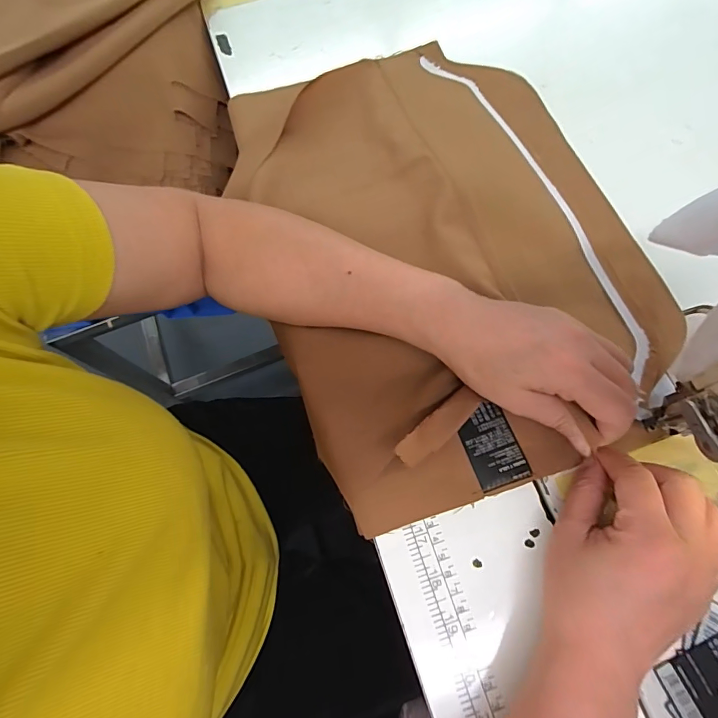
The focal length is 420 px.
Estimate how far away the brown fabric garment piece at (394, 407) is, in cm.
33.4
